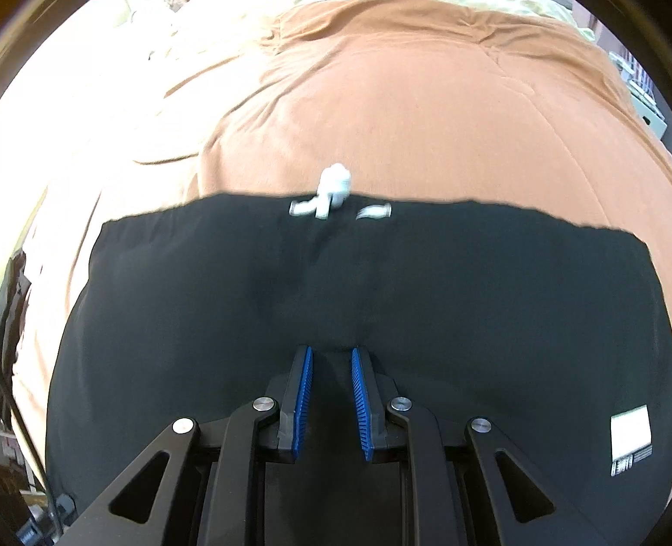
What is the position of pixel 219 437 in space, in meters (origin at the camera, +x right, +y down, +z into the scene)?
(-0.033, 0.046, 0.061)

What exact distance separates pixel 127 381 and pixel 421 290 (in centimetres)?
17.0

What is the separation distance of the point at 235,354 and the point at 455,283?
103 millimetres

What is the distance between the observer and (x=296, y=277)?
121mm

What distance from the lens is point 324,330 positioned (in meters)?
0.115

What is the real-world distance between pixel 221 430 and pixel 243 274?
0.073 m

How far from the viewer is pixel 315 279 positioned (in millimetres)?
120

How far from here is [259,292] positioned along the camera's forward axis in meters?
0.119

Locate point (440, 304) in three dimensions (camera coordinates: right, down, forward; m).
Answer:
(0.045, 0.013, 0.111)

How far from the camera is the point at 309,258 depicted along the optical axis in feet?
0.404

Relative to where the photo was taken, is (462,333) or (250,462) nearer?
(250,462)

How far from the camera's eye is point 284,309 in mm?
118

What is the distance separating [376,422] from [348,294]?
0.186ft

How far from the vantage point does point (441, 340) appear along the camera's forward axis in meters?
0.110

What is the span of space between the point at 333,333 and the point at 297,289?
0.025 m

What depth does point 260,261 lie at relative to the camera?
0.403 ft

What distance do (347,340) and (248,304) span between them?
47 millimetres

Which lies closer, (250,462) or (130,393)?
(250,462)

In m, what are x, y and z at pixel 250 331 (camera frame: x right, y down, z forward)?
(-0.038, 0.026, 0.115)

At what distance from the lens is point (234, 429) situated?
62 millimetres
